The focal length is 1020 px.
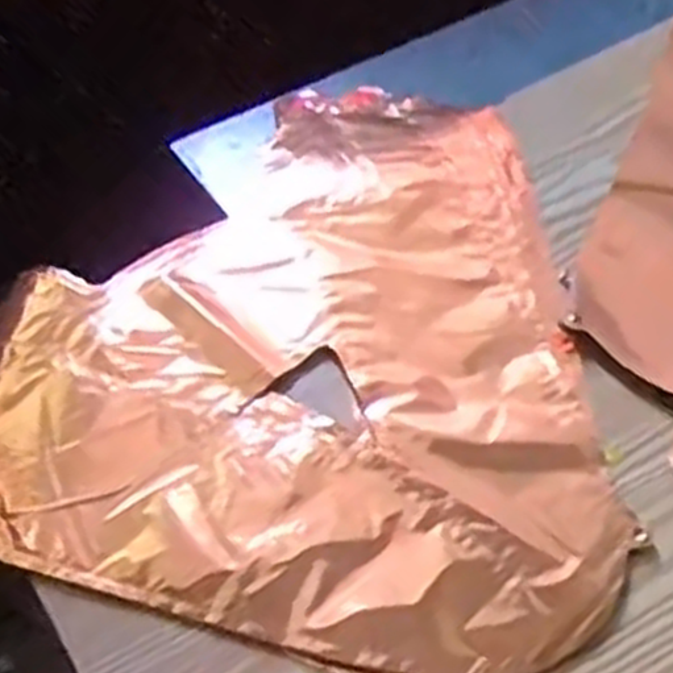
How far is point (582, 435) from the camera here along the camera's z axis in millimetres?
513

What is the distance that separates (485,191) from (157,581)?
1.021ft

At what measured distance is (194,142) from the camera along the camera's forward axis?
69.7 centimetres

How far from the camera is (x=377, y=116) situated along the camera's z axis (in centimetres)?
70.6

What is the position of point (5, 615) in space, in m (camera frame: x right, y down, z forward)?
(-0.152, 0.129, 0.456)

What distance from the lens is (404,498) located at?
0.485 metres

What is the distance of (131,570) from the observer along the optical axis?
18.42 inches

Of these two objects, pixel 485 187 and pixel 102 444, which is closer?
pixel 102 444

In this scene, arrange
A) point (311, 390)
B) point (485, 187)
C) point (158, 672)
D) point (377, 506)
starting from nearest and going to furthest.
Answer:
point (158, 672)
point (377, 506)
point (311, 390)
point (485, 187)

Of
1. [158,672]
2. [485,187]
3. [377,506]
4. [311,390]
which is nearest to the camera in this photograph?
[158,672]

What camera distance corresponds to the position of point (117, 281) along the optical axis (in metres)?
0.581

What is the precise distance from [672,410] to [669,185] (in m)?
0.166

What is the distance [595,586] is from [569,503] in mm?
44

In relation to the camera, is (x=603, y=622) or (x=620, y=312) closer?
(x=603, y=622)

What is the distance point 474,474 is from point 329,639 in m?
0.110

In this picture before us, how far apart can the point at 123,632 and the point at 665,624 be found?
24.2 centimetres

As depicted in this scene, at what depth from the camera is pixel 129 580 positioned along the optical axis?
1.527 feet

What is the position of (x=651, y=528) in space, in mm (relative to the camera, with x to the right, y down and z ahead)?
(146, 89, 475)

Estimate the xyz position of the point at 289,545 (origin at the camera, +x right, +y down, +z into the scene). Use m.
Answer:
(-0.022, 0.098, 0.472)

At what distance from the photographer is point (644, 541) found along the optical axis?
47.0 centimetres

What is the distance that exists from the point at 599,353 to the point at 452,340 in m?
0.077

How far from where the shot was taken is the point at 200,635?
447 mm

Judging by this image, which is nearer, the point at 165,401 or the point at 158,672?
the point at 158,672
